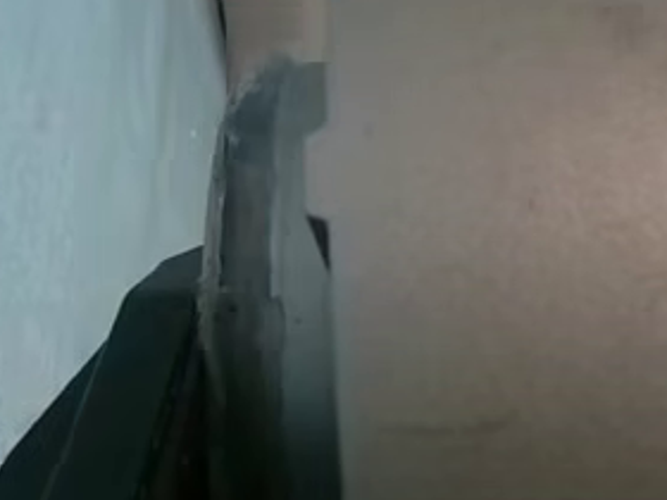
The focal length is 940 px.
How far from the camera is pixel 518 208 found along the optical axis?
67 mm

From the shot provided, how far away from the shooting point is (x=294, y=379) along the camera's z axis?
0.07m

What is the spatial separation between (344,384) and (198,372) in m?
0.01

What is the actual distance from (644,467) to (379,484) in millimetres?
18

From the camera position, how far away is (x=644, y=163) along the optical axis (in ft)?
0.22

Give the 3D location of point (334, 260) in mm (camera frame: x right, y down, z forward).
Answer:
(0, 1, 66)

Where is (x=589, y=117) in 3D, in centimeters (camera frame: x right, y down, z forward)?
(1.9, -1.0, 6.9)

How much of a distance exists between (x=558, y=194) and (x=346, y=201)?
0.01 metres

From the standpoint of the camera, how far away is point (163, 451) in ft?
0.23

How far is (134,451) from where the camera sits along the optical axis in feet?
0.23

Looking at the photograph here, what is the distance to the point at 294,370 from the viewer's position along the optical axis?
7.5 centimetres

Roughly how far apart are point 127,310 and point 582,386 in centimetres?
3.9

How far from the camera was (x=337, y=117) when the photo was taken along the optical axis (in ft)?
0.23

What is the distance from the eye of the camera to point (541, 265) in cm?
6.6

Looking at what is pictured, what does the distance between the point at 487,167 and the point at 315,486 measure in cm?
2.9

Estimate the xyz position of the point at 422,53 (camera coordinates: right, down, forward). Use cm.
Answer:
(0.7, -1.5, 7.2)

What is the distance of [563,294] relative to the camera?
6.5 cm
